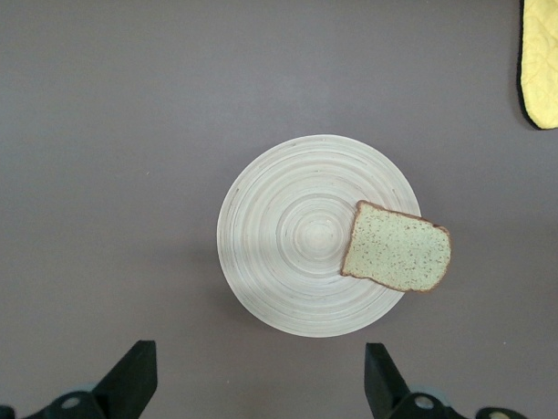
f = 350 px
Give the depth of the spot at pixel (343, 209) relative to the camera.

53.2 cm

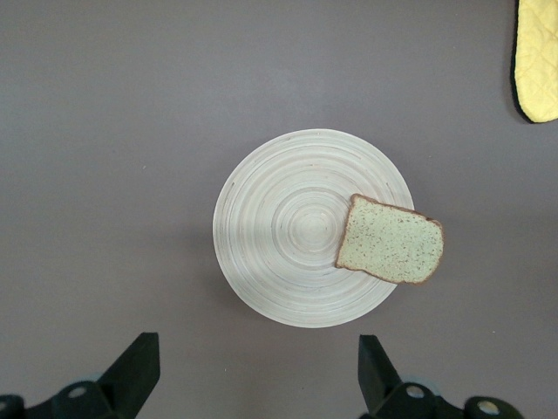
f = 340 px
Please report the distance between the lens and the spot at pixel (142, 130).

50.3 cm

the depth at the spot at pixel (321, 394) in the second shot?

58.2 cm

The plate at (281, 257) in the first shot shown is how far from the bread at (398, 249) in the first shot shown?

17.1 cm

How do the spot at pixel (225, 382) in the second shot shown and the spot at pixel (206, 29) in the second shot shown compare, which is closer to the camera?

the spot at pixel (206, 29) in the second shot shown

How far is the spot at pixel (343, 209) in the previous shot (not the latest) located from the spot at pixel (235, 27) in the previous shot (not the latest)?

30.6 cm

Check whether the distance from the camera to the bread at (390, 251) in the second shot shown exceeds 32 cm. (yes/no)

yes

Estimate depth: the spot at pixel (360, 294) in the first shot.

53.8 cm

